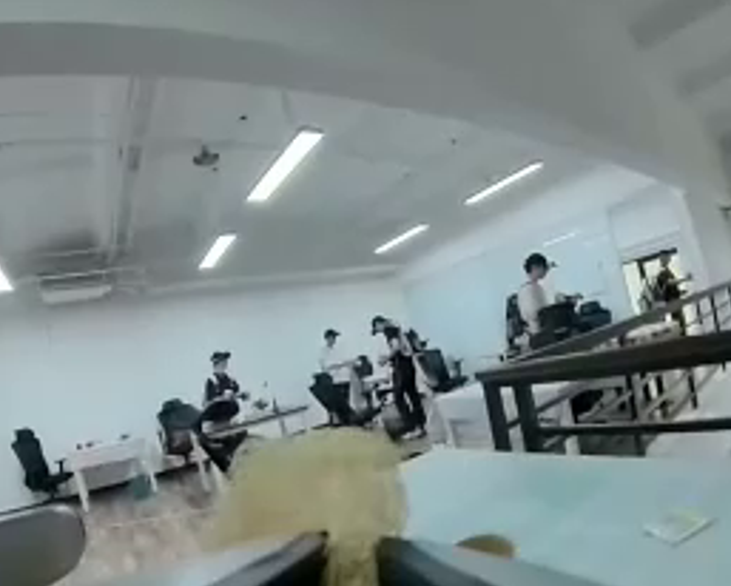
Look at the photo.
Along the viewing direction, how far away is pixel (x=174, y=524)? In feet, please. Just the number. 12
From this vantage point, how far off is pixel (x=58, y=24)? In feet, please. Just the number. 3
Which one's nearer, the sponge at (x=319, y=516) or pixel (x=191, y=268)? sponge at (x=319, y=516)
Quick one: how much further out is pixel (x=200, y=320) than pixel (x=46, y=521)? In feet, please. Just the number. 19
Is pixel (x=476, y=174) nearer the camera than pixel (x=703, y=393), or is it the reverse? pixel (x=703, y=393)
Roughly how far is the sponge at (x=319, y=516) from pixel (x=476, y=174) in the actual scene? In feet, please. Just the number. 19
